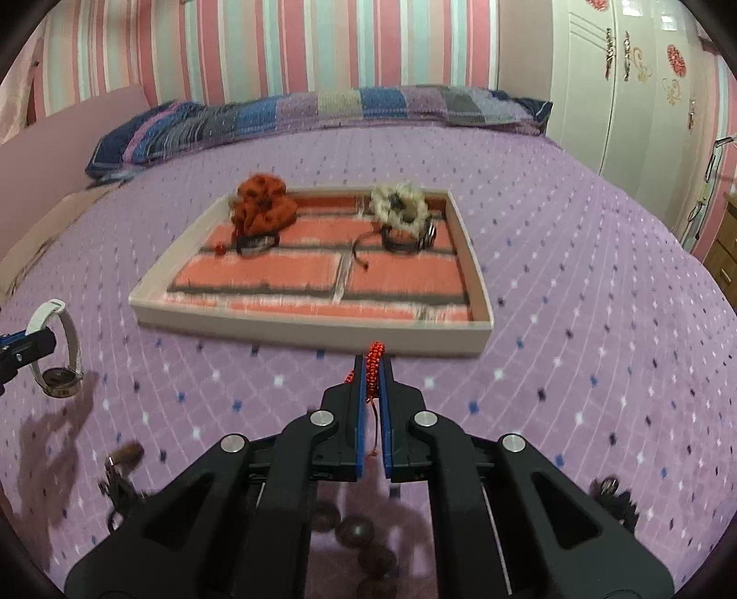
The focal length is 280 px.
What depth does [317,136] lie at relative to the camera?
79.3 centimetres

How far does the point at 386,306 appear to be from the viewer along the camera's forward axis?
245 mm

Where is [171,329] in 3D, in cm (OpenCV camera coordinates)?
(-18.5, 3.4, 22.1)

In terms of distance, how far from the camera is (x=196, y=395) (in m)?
0.175

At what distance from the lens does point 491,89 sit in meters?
1.261

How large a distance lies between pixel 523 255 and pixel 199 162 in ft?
3.021

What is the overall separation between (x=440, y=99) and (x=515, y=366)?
3.622 feet

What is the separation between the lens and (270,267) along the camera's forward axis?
291 mm

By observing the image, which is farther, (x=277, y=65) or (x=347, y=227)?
(x=277, y=65)

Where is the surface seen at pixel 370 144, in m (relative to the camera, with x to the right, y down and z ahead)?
(0.006, -0.386, 0.669)

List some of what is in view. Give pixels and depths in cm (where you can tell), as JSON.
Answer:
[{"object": "orange scrunchie", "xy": [263, 207], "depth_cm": 34.2}, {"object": "round case", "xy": [59, 381]}, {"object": "cream bead bracelet", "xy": [401, 207]}, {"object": "black hair clip", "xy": [619, 506]}, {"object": "black hair tie", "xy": [256, 243]}]

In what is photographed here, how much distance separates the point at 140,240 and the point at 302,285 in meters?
0.364

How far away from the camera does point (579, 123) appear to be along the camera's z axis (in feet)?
2.787

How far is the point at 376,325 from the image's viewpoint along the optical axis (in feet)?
0.626

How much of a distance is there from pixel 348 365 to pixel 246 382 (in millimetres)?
76

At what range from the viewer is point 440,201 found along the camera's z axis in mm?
362

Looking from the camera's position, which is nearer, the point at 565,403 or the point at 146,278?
the point at 565,403

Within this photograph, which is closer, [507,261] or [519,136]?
[507,261]
